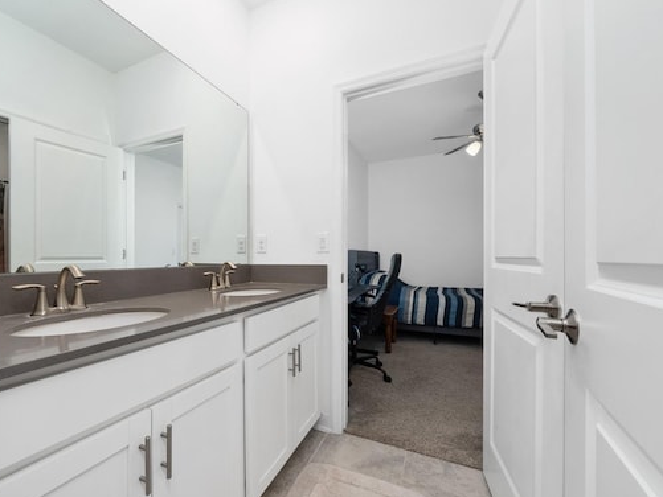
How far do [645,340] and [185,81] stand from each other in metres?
1.93

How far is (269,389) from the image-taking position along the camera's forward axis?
1.19 metres

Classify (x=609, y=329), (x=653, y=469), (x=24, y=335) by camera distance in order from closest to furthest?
(x=653, y=469)
(x=609, y=329)
(x=24, y=335)

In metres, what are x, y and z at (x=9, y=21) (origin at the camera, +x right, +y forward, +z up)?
(-1.05, 0.83, 0.74)

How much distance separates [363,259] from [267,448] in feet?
12.1

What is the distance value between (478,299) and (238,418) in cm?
346

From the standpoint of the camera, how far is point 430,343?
3796 millimetres

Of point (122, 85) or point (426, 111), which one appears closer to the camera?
point (122, 85)

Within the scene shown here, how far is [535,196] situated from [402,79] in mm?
1098

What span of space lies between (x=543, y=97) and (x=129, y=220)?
5.09 ft

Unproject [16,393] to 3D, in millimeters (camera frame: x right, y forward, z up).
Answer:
(-546, 448, -251)

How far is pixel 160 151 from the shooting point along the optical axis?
138 centimetres

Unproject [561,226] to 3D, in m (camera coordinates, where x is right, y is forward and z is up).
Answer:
(0.54, 0.77, 0.05)

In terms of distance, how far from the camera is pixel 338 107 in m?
1.76

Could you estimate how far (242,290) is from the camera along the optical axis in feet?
5.43

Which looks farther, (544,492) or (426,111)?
(426,111)

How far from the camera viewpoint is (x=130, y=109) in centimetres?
122

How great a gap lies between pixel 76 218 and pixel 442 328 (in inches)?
148

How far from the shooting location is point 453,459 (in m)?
1.59

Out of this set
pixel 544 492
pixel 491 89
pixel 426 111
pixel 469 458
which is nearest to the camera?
pixel 544 492

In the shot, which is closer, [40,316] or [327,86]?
[40,316]

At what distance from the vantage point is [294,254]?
186cm

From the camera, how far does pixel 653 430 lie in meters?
0.43
